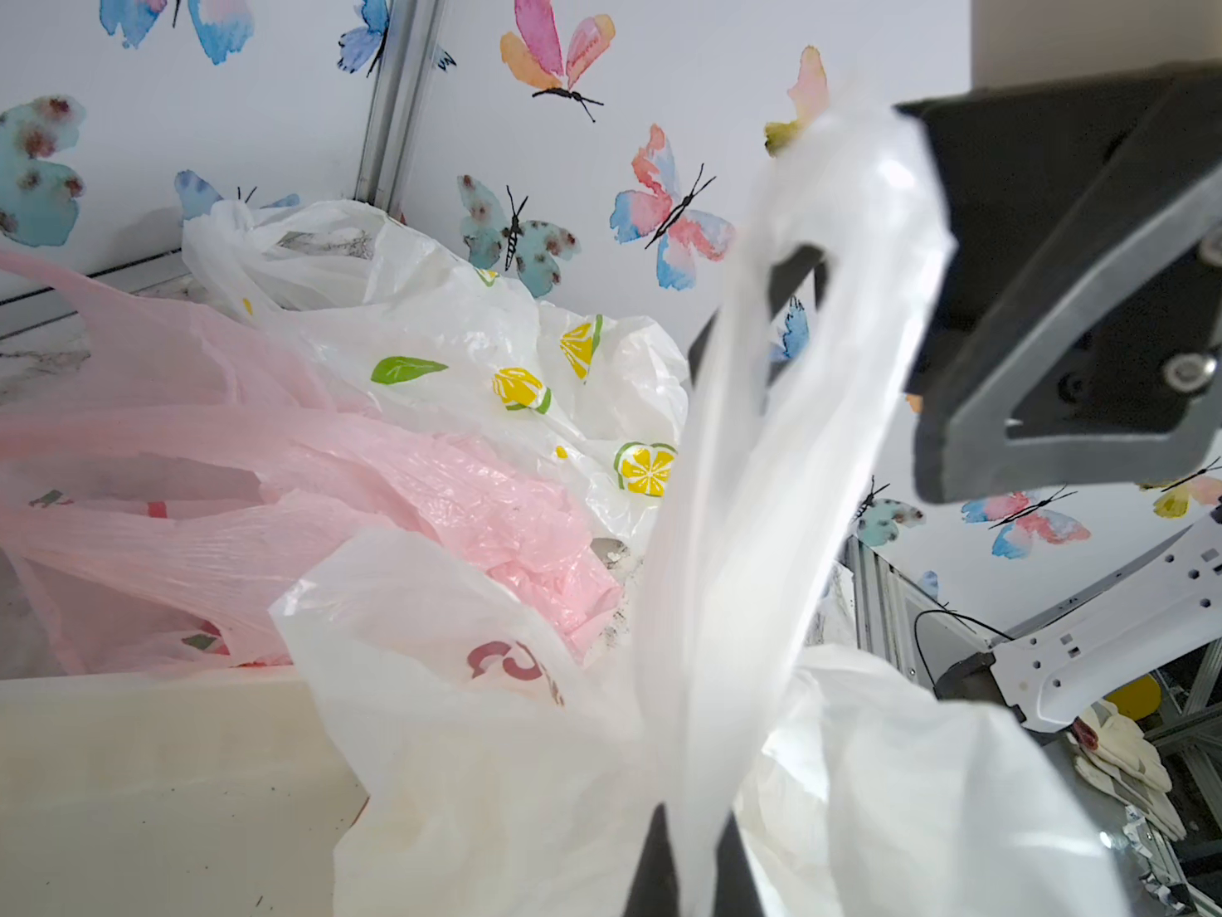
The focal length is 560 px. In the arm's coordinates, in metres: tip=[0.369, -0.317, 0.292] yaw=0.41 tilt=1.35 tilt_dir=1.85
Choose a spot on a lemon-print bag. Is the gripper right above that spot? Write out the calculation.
Lemon-print bag: at (478, 345)
Going straight down, the gripper lands: below the image
Offset right in the image ≈ -0.081 m
Offset up in the image ≈ 0.360 m
Image right, in the arm's axes = (cos(yaw), sin(yaw)) = (cos(0.41), sin(0.41)) = (0.917, 0.399)
Image up, in the arm's axes = (-sin(yaw), cos(yaw)) = (-0.399, 0.917)
Move = offset right × image right + offset up × image up = -0.081 × (0.917, 0.399) + 0.360 × (-0.399, 0.917) = (-0.218, 0.298) m
Goal = tip + move = (0.369, -0.317) + (-0.218, 0.298) = (0.151, -0.019) m
Distance to move = √((-0.218)² + 0.298²) = 0.369 m
Lined up (within 0.02 m)? 0.369 ≥ 0.02, so no
